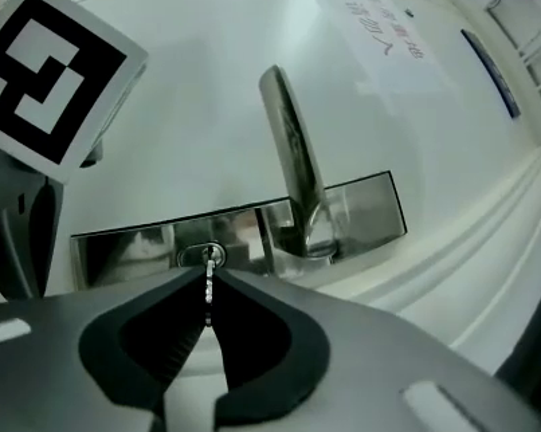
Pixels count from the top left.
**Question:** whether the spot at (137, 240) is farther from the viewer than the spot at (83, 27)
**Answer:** yep

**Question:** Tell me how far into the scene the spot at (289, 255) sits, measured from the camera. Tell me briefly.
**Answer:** The depth of the spot at (289, 255) is 172 mm.

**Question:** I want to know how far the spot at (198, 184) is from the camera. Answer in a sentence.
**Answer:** The photo places the spot at (198, 184) at a depth of 172 mm.

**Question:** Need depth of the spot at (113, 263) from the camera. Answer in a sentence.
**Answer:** By my estimate, the spot at (113, 263) is 143 mm from the camera.

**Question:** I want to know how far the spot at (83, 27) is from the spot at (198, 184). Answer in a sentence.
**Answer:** Measured point to point, the spot at (83, 27) and the spot at (198, 184) are 145 mm apart.

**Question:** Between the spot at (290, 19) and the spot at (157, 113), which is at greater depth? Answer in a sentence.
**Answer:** Between the spot at (290, 19) and the spot at (157, 113), the object deeper in the scene is the spot at (290, 19).

